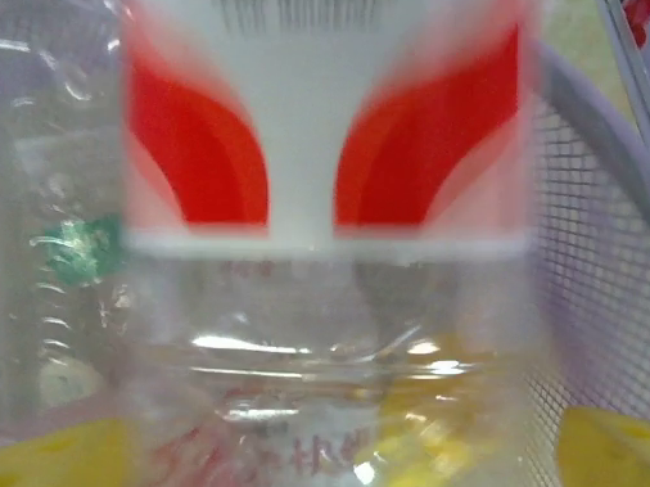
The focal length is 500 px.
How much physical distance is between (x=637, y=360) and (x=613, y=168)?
0.533 ft

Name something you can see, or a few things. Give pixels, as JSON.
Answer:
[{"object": "yellow bottle", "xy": [416, 478]}]

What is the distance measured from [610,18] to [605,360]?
1.169ft

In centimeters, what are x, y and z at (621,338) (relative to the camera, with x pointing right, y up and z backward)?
(22.2, -7.1, -36.7)

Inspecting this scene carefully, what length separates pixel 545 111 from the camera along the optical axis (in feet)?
1.454

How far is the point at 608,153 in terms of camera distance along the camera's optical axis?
42.6cm

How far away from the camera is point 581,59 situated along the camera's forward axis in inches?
18.29

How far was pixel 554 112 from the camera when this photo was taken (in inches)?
17.42

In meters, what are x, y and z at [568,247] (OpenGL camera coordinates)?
(0.195, -0.003, -0.394)

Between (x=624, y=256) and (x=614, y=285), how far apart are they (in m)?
0.028

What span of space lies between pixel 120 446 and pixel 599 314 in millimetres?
376

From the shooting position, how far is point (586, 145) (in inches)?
16.91

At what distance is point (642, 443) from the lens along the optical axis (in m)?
0.073

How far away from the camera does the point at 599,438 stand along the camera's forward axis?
0.078m

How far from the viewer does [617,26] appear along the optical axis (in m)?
0.533
